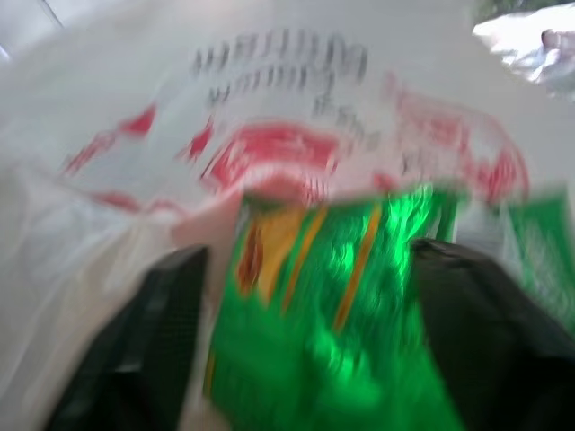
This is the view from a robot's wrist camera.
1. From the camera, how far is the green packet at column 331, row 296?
Close to 0.124 meters.
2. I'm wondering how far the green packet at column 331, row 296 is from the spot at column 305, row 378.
Around 0.028 meters, point to point.
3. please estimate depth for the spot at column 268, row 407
Looks like 0.116 meters.
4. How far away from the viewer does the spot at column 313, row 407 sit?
Looks like 0.111 meters.
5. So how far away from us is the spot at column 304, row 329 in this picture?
Somewhere near 0.122 meters.
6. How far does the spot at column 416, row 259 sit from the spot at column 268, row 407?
The distance is about 0.069 meters.
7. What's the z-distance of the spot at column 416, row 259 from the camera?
0.096 meters from the camera.
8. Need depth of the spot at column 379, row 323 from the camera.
I'd say 0.116 meters.
